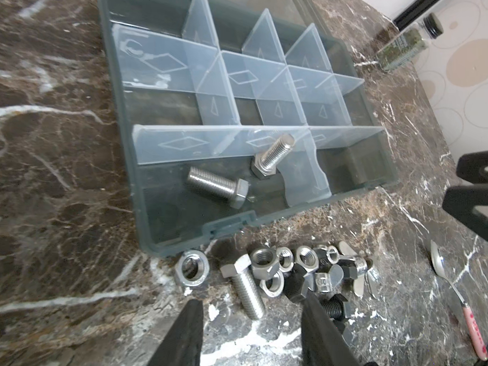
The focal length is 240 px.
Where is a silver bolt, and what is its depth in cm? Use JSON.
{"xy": [208, 182], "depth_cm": 19.1}
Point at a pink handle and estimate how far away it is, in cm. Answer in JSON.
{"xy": [476, 339], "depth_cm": 35.6}
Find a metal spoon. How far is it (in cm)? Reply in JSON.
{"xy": [437, 260], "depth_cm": 36.6}
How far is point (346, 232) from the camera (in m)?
0.29
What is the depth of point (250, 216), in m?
0.17
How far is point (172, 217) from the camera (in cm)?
18.4
